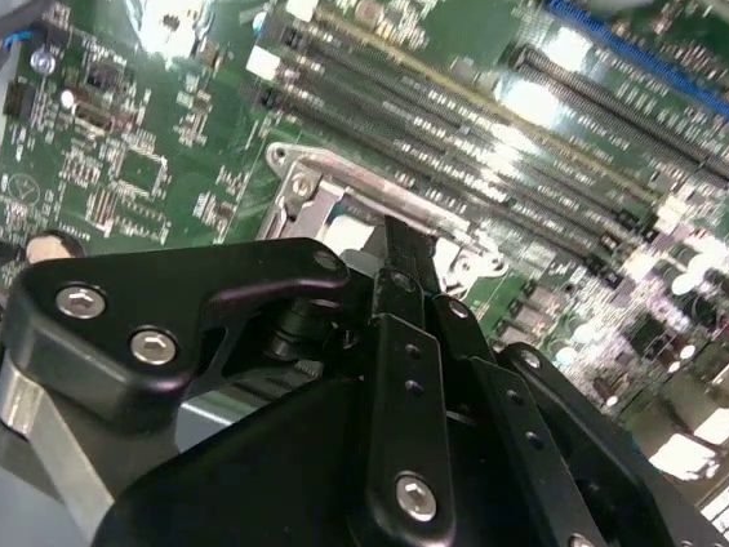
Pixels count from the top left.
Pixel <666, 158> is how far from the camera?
182 millimeters
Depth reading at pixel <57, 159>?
195 millimeters
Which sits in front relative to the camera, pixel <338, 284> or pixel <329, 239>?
pixel <338, 284>
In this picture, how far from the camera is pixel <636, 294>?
210 millimeters
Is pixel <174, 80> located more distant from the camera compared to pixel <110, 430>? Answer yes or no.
yes
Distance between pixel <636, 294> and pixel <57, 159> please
237 millimeters
